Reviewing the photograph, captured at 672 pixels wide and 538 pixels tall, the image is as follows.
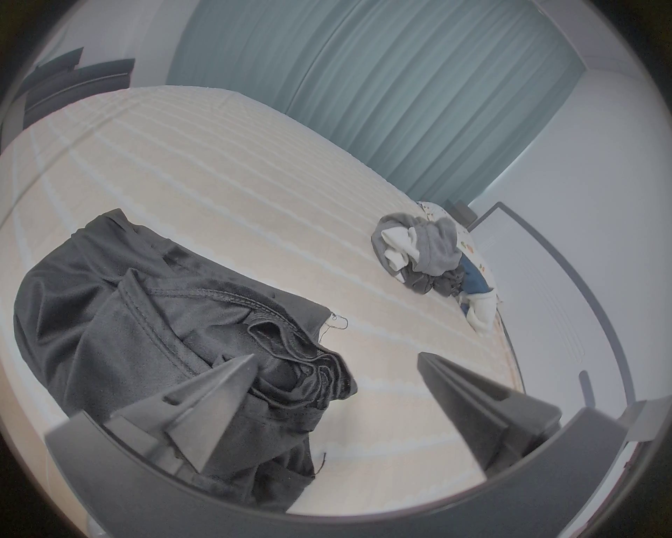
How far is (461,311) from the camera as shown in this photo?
0.487 m

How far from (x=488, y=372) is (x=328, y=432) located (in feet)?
1.706

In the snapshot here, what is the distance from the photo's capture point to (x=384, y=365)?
0.221 metres

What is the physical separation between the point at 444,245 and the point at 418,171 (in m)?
1.280

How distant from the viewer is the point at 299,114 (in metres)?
1.154

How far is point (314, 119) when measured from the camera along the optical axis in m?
1.165

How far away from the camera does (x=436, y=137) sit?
1.079 metres

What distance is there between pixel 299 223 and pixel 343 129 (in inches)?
52.78

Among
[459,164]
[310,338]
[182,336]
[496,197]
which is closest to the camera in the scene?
[182,336]

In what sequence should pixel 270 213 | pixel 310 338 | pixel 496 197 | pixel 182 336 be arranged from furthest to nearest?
pixel 496 197 → pixel 270 213 → pixel 310 338 → pixel 182 336

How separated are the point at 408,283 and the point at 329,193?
29.2 centimetres

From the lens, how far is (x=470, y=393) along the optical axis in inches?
1.95

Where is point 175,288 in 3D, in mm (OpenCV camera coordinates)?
(-135, 17, 122)

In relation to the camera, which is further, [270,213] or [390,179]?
[390,179]

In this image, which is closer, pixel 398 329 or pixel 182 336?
pixel 182 336

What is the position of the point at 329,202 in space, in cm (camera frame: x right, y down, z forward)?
(-1.5, -15.8, 41.5)

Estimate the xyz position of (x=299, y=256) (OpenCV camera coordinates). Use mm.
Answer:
(-52, -19, 258)

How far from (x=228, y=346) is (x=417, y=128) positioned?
1.621 metres

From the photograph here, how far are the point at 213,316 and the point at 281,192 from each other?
0.275 metres

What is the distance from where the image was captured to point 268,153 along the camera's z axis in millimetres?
418

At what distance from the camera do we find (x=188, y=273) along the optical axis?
14.0 cm

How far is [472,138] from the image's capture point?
995 millimetres

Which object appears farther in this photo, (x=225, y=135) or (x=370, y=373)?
(x=225, y=135)
